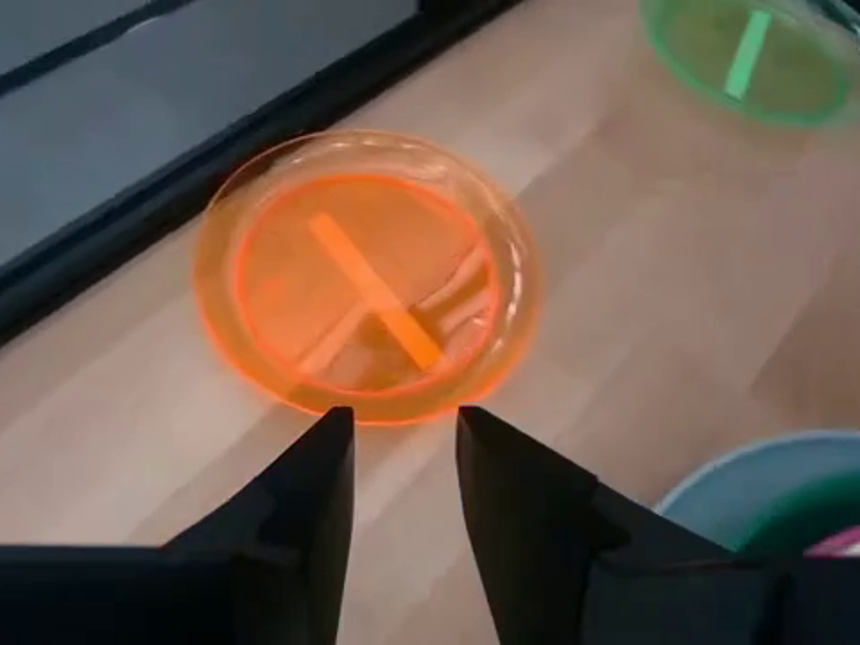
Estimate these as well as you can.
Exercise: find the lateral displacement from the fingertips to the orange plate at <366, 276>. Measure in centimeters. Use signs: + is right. -0.3
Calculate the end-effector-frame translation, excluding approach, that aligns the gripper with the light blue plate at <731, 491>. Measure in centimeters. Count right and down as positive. +14.2, +8.4
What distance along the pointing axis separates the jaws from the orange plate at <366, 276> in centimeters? 16.7
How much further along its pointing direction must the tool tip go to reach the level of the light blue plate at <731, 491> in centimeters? 9.7
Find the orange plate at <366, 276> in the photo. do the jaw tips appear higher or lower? lower
